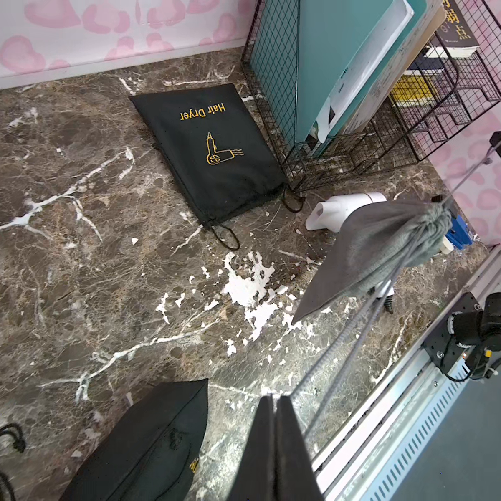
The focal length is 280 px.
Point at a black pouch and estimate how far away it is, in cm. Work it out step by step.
Position in the image: (220, 159)
Edge pixels: (181, 90), (247, 210)
Span in the image = √((247 − 181)² + (210 − 90)²) = 137 px
Physical span ≈ 23.5 cm
Depth = focal length × physical span ÷ span in the image = 280 × 23.5 ÷ 137 = 48.0 cm
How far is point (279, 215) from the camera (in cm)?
54.1
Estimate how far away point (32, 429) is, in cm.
33.0
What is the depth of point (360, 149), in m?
0.672
